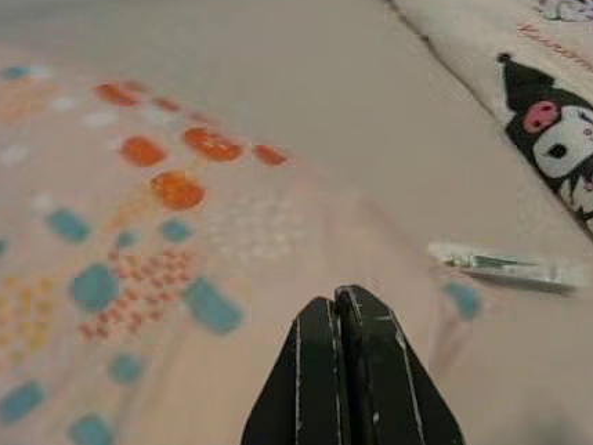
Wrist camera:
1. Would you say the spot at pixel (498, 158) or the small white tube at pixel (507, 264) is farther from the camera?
spot at pixel (498, 158)
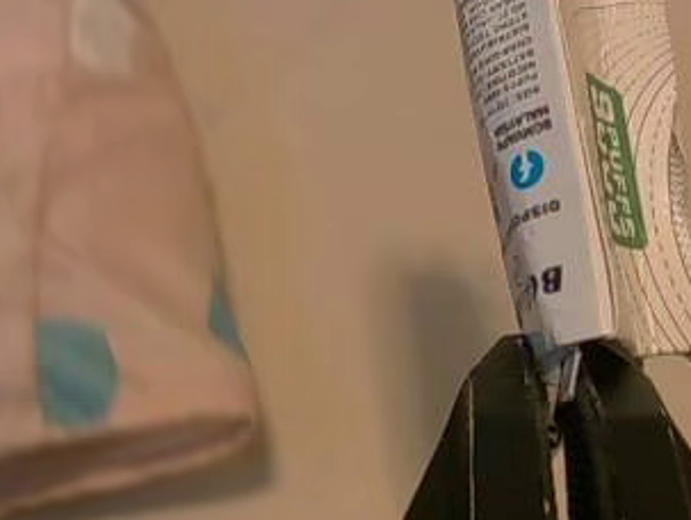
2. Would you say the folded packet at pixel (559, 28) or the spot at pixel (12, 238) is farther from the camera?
spot at pixel (12, 238)
